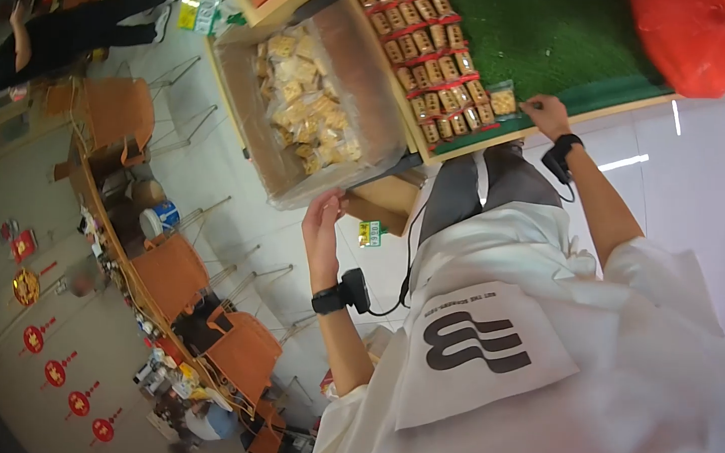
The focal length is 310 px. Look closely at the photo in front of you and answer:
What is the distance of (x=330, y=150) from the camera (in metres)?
0.772

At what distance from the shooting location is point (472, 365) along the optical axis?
0.232m

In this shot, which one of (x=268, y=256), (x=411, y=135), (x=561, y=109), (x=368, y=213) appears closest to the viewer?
(x=561, y=109)

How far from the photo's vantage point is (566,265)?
330mm

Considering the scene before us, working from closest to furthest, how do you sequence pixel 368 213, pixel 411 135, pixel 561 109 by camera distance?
pixel 561 109 → pixel 411 135 → pixel 368 213

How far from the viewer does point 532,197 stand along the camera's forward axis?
0.480 meters

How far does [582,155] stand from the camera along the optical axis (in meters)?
0.396

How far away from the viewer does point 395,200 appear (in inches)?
59.54

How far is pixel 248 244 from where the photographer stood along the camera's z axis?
87.56 inches

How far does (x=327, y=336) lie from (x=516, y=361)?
0.304 meters

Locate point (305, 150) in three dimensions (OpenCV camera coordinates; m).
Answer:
(-0.156, -0.203, 0.805)

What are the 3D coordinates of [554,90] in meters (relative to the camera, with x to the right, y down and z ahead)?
(0.414, -0.308, 0.537)

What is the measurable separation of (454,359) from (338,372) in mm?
252

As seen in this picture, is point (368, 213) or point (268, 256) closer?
point (368, 213)

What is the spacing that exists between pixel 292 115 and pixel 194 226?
197.7cm

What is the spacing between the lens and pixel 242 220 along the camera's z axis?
2.137 metres

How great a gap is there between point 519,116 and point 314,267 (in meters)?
0.532

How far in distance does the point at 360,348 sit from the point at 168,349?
237.6 centimetres

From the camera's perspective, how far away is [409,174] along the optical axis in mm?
1436

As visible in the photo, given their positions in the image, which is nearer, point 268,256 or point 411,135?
point 411,135

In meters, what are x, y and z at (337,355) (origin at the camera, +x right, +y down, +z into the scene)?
(-0.043, 0.197, 0.444)

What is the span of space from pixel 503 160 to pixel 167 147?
2.430 meters
